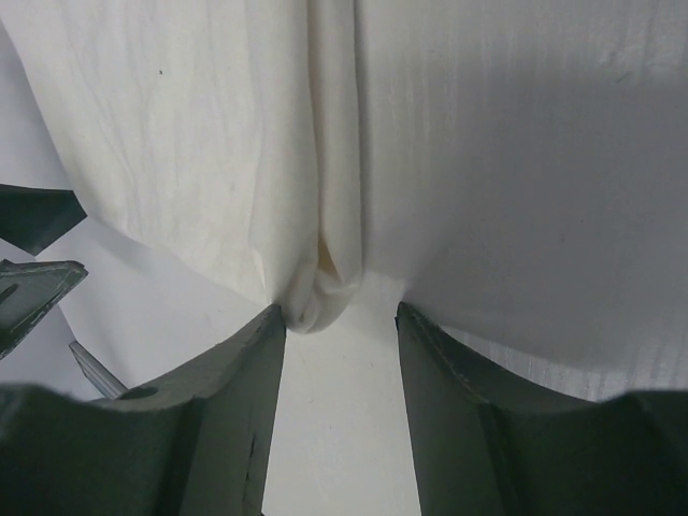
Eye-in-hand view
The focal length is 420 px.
Which has the larger depth value, point x=36, y=263 or point x=662, y=182?
Answer:
It would be point x=36, y=263.
How far would I have to move to get from point x=224, y=429 to point x=538, y=119 in a straight line? In meters, please.
Answer:
roughly 0.092 metres
Can you tell how far point x=224, y=429 is from the camera? In meters, please.
Answer:
About 0.075 metres.
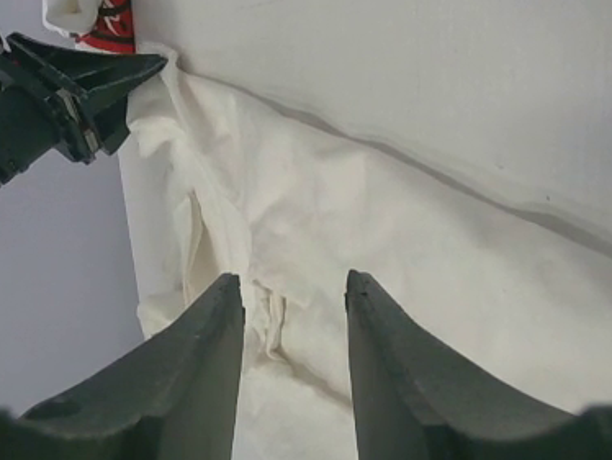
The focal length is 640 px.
Which has the larger depth value, point x=22, y=390 or point x=421, y=94?
Answer:
It would be point x=22, y=390.
How far would I have to move to get from point x=421, y=94 to point x=319, y=7 in a straight line? In meters, please.
Answer:
roughly 0.089 metres
Can you tell how far point x=567, y=367 is from the camera? In meters, please.
Answer:
About 0.222 metres.
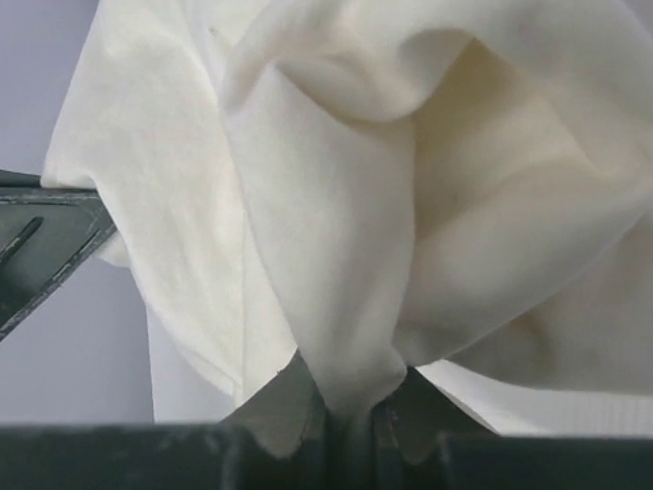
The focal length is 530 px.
Which has the larger depth value, point x=356, y=330 or point x=511, y=140?
Answer:
It would be point x=511, y=140.
How far would I have to move to get from point x=483, y=302 to point x=322, y=268 in a straight line? In meters, please.
Answer:
roughly 0.040 metres
Can you tell how far point x=357, y=173 is from the camera? In meters, please.
Answer:
About 0.105 metres.
